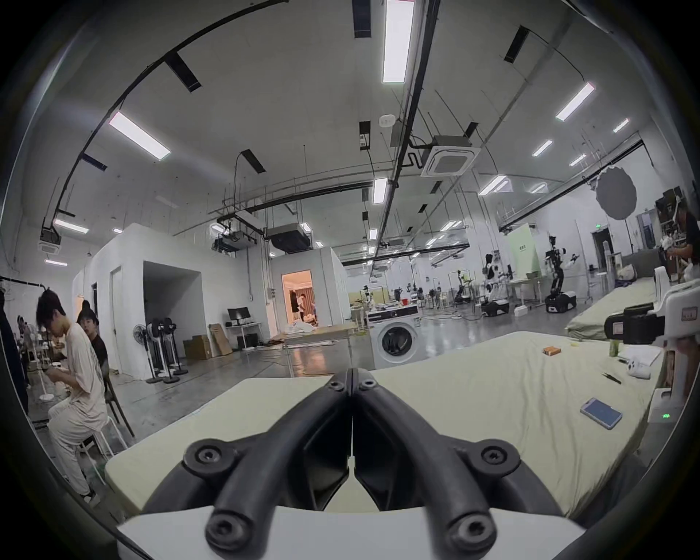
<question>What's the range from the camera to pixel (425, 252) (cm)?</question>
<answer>The range from the camera to pixel (425, 252) is 852.8 centimetres.</answer>
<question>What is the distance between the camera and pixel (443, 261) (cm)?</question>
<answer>Pixel (443, 261) lies at roughly 857.3 centimetres from the camera.</answer>
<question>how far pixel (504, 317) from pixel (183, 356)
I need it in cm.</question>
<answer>In the real scene, pixel (504, 317) and pixel (183, 356) are separated by 861.4 centimetres, point to point.</answer>
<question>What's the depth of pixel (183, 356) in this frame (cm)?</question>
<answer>Pixel (183, 356) is at a depth of 448.4 centimetres.</answer>
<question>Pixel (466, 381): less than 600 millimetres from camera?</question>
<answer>no</answer>
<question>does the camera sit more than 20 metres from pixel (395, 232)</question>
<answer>no</answer>
